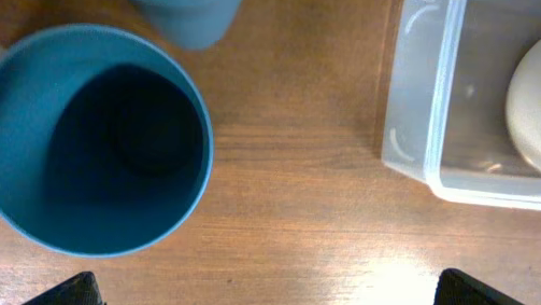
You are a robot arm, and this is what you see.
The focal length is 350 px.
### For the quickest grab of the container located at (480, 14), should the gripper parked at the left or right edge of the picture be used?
Right.

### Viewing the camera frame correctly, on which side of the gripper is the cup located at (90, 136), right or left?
Left.

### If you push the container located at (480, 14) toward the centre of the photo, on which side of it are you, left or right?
Right.

